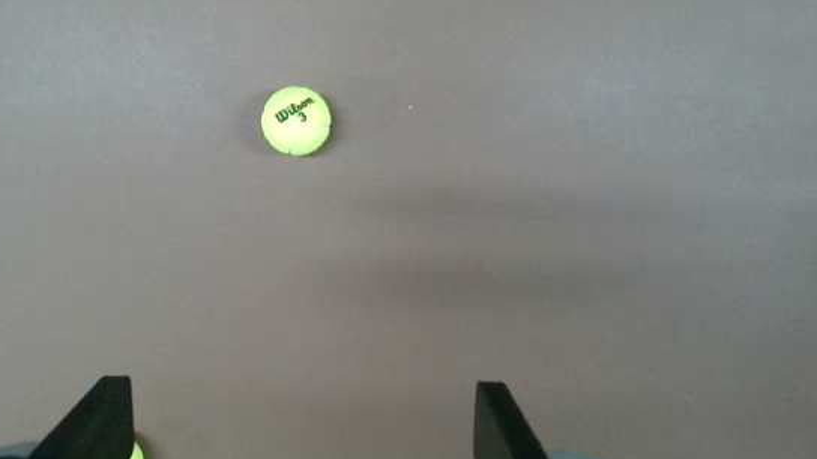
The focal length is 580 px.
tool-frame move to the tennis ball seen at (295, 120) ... Left: 1.4 inches, then up: 3.8 inches, then forward: 16.1 inches
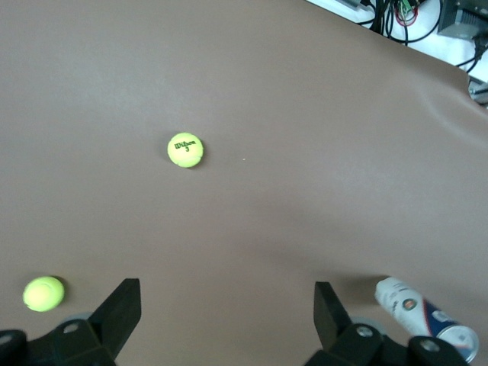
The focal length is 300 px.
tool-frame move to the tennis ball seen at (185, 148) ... Left: 4.2 inches, then up: 3.9 inches, then forward: 16.4 inches
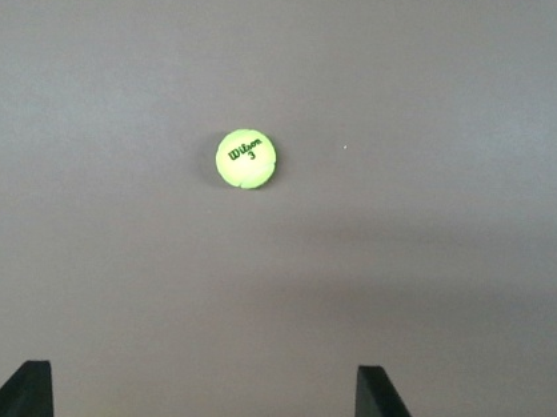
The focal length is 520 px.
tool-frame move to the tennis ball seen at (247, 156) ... Right: 0.8 inches, then up: 2.9 inches, then forward: 16.6 inches
